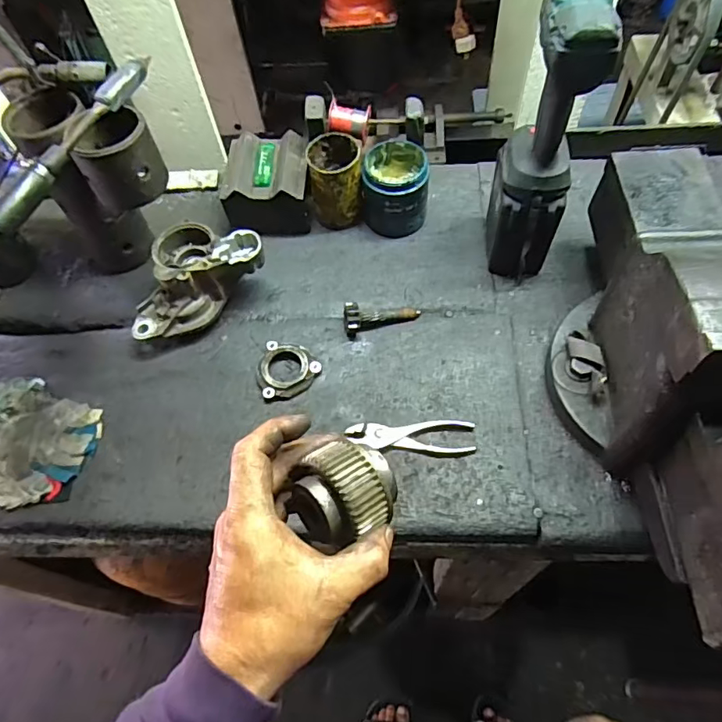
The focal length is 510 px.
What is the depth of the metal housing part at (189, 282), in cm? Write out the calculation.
Edge pixels: (151, 259), (264, 259)
True size across the view ≈ 15.2 cm
Apparent size = 264 − 151 = 113 px
Depth = focal length × true size ÷ apparent size = 510 × 15.2 ÷ 113 = 68.6 cm
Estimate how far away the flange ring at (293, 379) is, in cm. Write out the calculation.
Edge pixels: (257, 370), (322, 370)
True size across the view ≈ 8.4 cm
Apparent size = 322 − 257 = 65 px
Depth = focal length × true size ÷ apparent size = 510 × 8.4 ÷ 65 = 65.9 cm
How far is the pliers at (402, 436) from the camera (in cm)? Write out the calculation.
Edge pixels: (344, 430), (474, 429)
True size across the view ≈ 15.1 cm
Apparent size = √((474 − 344)² + (430 − 429)²) = 130 px
Depth = focal length × true size ÷ apparent size = 510 × 15.1 ÷ 130 = 59.2 cm
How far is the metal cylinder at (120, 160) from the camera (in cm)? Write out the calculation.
Edge pixels: (102, 116), (151, 202)
True size across the view ≈ 11.6 cm
Apparent size = √((151 − 102)² + (202 − 116)²) = 99 px
Depth = focal length × true size ÷ apparent size = 510 × 11.6 ÷ 99 = 59.8 cm
